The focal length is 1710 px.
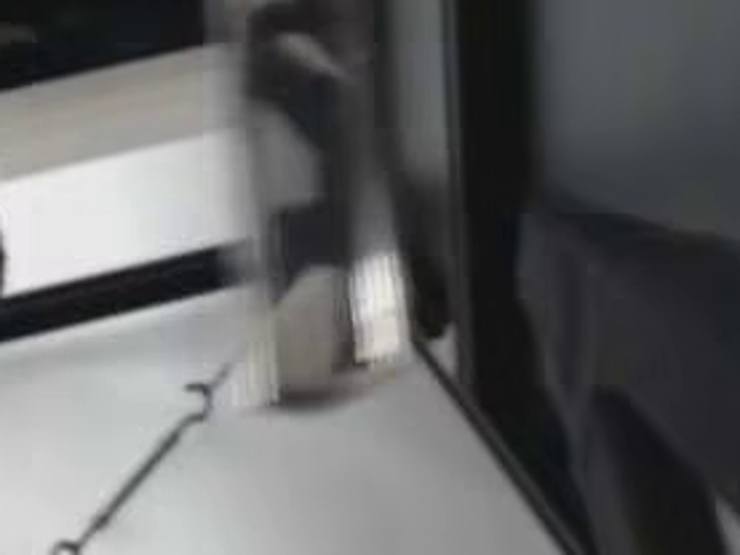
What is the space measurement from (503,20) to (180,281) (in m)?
0.304

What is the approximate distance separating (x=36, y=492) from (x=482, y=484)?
22.0 centimetres

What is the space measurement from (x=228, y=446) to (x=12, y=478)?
0.110 metres

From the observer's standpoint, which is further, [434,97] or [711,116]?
[434,97]

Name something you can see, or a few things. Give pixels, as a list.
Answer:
- blurred fork (292, 62)

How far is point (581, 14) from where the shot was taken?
618mm

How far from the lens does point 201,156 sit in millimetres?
961

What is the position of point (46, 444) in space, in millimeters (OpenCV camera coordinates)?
(-164, 85, 864)

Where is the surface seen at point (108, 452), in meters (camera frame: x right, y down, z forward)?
(-0.132, 0.088, 0.858)

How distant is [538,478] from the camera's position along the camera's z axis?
756 millimetres

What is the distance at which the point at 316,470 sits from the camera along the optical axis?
0.836 meters

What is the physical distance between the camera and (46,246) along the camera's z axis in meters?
0.937

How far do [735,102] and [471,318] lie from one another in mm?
256

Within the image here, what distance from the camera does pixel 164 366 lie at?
2.919 ft

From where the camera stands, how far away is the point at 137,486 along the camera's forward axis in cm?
84.4

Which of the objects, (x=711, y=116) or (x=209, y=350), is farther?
(x=209, y=350)

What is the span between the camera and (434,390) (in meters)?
0.859
